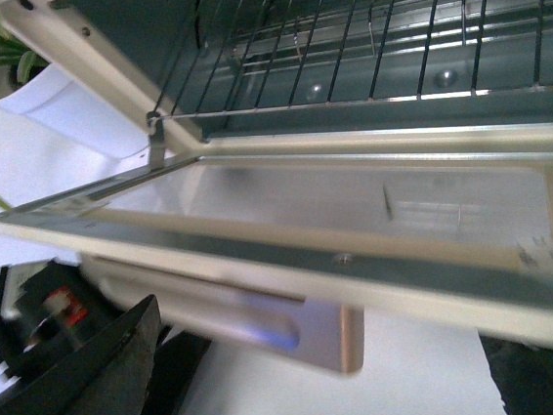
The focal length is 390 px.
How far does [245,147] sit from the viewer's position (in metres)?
0.288

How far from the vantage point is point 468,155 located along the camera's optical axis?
20.8cm

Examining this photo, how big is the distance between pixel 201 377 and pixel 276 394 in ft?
0.201

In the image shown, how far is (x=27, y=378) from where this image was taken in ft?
0.648

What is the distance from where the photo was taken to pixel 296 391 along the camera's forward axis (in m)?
0.243

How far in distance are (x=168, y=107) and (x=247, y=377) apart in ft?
0.645

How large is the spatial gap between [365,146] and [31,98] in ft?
0.897

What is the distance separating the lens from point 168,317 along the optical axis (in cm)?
15.6

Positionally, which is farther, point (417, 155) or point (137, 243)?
point (417, 155)

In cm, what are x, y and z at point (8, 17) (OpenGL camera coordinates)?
(-13.6, 9.6, -19.7)

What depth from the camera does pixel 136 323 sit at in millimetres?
84

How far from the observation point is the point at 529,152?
19.5 cm

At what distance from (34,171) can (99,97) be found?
1.099ft

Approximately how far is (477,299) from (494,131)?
14.5cm

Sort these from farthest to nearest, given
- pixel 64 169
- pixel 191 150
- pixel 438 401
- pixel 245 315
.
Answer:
pixel 64 169 → pixel 191 150 → pixel 438 401 → pixel 245 315

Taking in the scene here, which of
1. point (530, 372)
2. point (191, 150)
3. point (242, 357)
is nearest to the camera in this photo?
point (530, 372)

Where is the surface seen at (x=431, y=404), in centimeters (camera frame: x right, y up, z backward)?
(8.3, -10.7, -20.6)

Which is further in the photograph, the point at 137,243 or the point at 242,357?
the point at 242,357

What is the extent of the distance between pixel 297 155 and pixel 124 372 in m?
0.202

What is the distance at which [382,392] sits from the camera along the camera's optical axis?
22.0 centimetres

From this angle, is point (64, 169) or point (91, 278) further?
point (64, 169)

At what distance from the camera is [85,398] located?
0.067 metres

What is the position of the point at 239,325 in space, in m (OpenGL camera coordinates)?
(-0.013, -0.041, -0.135)
